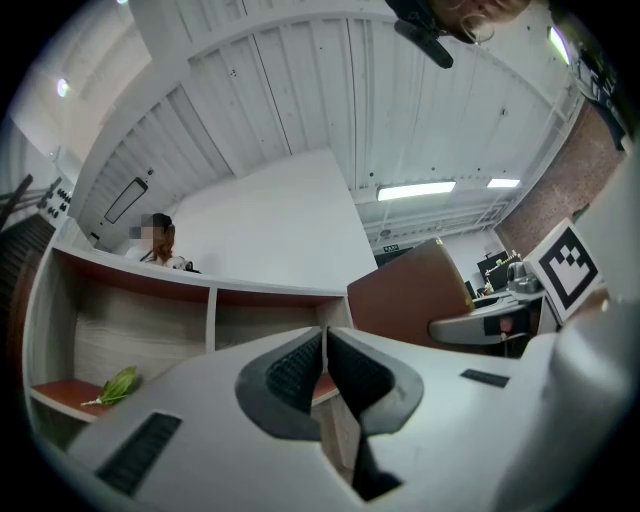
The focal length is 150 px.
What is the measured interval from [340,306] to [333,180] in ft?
3.44

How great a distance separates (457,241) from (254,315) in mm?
4993

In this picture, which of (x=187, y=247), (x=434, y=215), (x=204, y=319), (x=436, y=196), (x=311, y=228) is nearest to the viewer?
(x=204, y=319)

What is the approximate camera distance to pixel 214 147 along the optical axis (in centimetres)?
120.3

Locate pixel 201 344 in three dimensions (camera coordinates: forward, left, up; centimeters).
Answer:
(23.3, 25.0, -18.7)

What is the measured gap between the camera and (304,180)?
3.910ft

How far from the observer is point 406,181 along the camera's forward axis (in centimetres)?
202.5

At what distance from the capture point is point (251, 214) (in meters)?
1.09

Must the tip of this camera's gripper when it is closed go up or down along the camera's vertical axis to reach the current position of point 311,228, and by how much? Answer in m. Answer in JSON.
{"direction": "up", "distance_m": 0.211}

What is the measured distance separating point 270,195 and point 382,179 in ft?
5.30

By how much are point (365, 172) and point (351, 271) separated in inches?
64.60

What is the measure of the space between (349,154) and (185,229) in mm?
1963

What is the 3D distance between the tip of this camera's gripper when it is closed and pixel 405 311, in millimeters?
115

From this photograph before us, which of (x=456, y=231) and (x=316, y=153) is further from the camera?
(x=456, y=231)

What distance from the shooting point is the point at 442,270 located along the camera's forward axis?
15.0 cm

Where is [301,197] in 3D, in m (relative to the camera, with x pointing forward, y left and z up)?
(1.088, 0.162, 0.424)

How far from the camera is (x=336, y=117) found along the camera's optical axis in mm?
1203

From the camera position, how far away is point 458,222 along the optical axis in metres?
3.12

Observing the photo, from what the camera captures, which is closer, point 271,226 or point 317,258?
point 317,258

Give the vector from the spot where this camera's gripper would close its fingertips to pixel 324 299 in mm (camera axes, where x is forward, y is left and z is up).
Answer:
(277, 4, -67)

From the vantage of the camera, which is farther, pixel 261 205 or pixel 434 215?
pixel 434 215

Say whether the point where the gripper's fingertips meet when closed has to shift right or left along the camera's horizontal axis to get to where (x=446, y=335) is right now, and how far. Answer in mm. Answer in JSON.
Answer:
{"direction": "right", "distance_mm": 117}

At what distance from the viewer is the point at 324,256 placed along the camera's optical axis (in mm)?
821

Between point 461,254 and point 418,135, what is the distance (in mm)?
3464

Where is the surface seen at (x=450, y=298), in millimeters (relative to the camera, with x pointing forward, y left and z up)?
(138, -145, -51)

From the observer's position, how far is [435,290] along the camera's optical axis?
0.15m

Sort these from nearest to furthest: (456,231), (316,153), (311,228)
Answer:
(311,228)
(316,153)
(456,231)
